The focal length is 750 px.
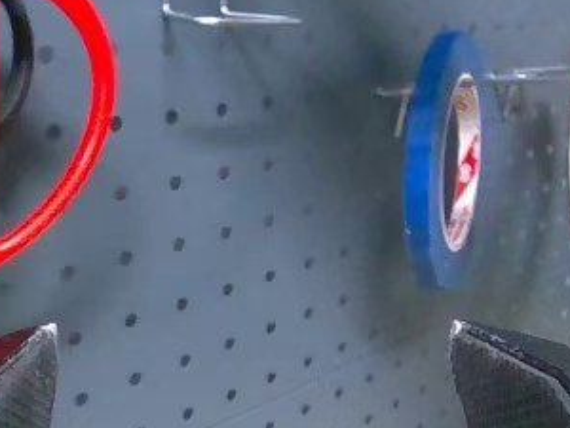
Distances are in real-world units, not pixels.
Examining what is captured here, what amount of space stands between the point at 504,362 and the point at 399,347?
1.081 feet

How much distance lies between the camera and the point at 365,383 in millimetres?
401

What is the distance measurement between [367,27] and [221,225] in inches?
4.46

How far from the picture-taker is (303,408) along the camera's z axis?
1.201 feet

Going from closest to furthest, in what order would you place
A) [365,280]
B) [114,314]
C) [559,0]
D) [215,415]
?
1. [114,314]
2. [215,415]
3. [365,280]
4. [559,0]

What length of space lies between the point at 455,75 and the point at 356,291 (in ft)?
0.372

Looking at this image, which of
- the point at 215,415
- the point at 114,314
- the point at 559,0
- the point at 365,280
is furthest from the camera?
the point at 559,0

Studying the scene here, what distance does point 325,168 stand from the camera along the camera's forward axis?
1.118 feet

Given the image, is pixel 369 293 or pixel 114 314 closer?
pixel 114 314

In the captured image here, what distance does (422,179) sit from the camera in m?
0.309

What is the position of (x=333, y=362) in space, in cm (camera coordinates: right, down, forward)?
(2.4, 7.5, 37.6)

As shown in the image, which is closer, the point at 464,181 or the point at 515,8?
the point at 464,181

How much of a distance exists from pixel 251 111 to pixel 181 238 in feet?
0.189

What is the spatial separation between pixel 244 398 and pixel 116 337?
0.084m

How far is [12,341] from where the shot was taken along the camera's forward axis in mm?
93

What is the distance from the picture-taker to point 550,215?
0.512 meters

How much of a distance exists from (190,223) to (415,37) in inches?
6.02

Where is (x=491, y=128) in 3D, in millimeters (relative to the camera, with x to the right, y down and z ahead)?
(110, -45, 431)

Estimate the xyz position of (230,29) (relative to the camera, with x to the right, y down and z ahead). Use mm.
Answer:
(-21, -68, 284)

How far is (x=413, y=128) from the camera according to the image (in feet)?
1.019

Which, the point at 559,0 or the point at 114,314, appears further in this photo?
the point at 559,0

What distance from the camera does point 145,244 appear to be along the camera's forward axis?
0.899 feet

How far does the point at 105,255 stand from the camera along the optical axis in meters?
0.261
